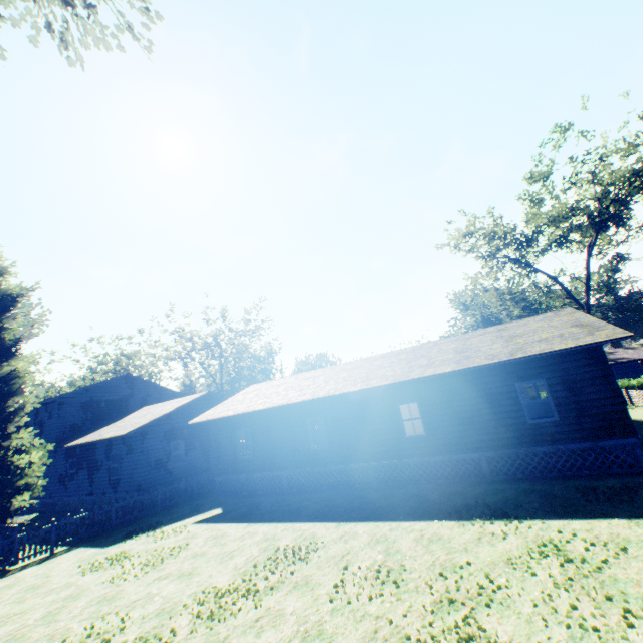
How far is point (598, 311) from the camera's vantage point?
77.1m

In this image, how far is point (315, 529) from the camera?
10.9 metres

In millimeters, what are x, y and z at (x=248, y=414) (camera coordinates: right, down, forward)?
(-4347, 5546, 19188)

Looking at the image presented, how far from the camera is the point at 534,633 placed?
4930 millimetres

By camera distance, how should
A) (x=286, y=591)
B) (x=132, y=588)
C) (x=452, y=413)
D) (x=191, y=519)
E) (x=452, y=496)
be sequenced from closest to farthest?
(x=286, y=591) < (x=132, y=588) < (x=452, y=496) < (x=452, y=413) < (x=191, y=519)

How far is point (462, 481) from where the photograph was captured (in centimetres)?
1346

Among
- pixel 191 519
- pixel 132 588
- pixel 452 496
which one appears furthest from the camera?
pixel 191 519

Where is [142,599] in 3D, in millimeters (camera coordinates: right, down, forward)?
(-4585, 7102, 8219)

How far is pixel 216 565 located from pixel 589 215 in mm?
34971

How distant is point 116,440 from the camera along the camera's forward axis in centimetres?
2077

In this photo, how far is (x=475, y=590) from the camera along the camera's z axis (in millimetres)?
6219

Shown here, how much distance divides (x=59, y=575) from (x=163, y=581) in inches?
197

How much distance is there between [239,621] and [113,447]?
1861 cm

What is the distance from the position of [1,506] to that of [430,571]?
19.1 m

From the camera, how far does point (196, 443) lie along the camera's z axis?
2300cm

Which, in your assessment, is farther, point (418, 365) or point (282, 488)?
point (282, 488)

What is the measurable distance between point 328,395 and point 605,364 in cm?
1096

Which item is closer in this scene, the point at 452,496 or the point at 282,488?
the point at 452,496

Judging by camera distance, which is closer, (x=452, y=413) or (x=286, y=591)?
(x=286, y=591)

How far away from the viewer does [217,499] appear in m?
18.4

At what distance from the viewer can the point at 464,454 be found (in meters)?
13.4

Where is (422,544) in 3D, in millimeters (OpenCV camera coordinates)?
(2677, 5900, 8523)

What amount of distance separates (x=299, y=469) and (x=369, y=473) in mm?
3807
